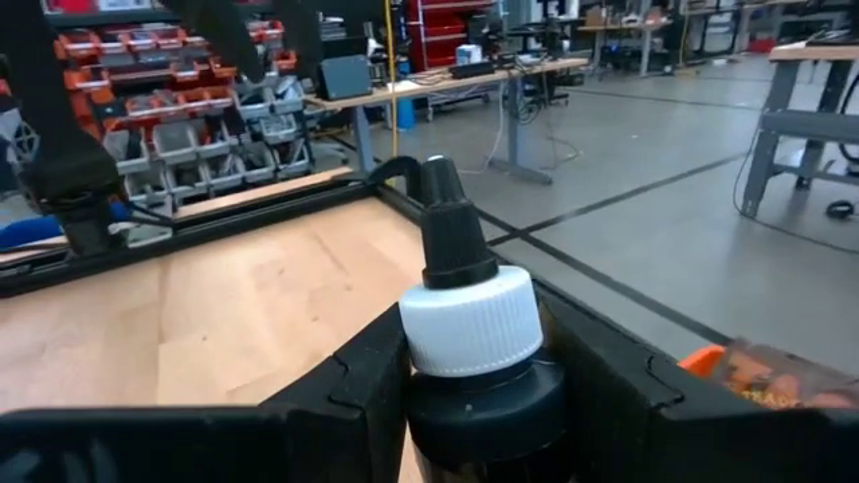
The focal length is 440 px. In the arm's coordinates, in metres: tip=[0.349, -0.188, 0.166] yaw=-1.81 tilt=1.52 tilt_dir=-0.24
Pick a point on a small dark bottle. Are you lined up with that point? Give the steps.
Small dark bottle: at (469, 315)
Spot straight below the gripper: (473, 317)
Offset right in the picture ~ -0.002 m
Offset up in the picture ~ -0.024 m
Picture right, in the arm's axes = (cos(yaw), sin(yaw)) = (cos(-1.81), sin(-1.81)) = (-0.237, -0.972)
Picture up, in the arm's axes = (-sin(yaw), cos(yaw)) = (0.972, -0.237)
Move = offset right * picture right + offset up * picture up = -0.002 * (-0.237, -0.972) + (-0.024) * (0.972, -0.237) = (-0.023, 0.008) m
New position = tip + move = (0.349, -0.188) + (-0.023, 0.008) = (0.326, -0.180) m
Length of the move = sqrt((-0.023)**2 + 0.008**2) = 0.024 m
Lined up (within 0.02 m)? 0.024 >= 0.02, so no
